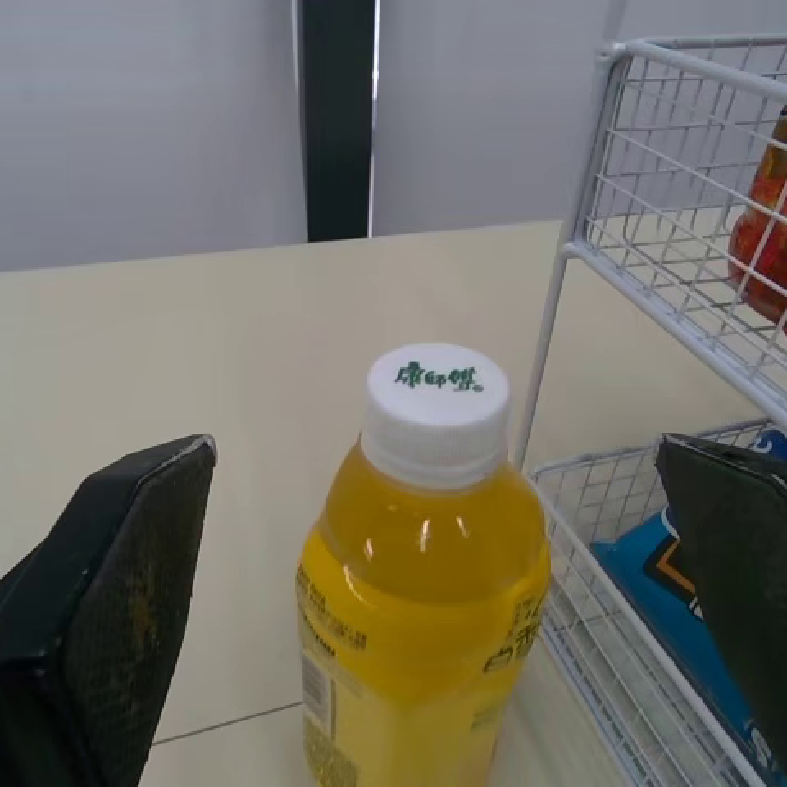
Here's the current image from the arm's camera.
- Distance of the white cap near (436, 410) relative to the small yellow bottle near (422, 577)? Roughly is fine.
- 36 mm
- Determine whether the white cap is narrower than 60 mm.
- yes
